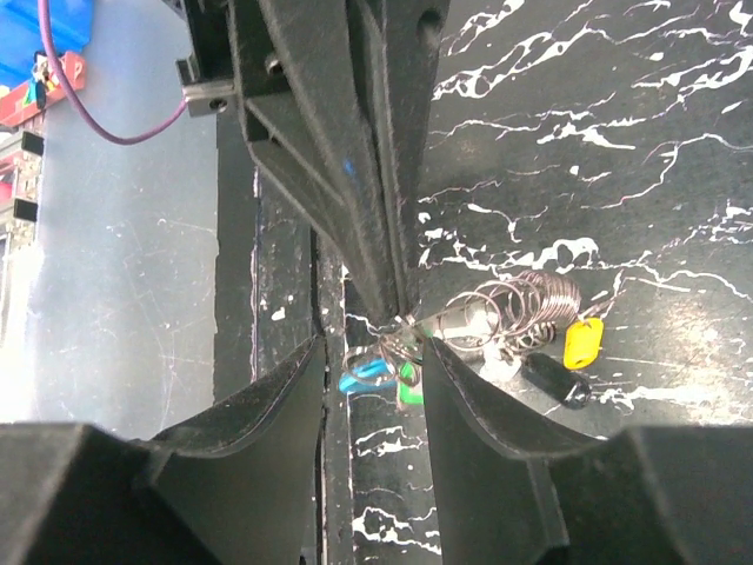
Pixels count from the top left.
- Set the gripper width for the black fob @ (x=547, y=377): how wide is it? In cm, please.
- 2.2 cm
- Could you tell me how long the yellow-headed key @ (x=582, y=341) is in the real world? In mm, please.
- 32 mm
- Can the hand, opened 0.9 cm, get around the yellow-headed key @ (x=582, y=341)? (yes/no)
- No
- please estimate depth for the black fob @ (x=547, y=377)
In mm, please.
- 313 mm
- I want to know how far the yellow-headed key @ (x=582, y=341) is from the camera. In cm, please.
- 29.2 cm
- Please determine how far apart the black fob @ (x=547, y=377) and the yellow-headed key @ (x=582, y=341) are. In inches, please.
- 1.5 in
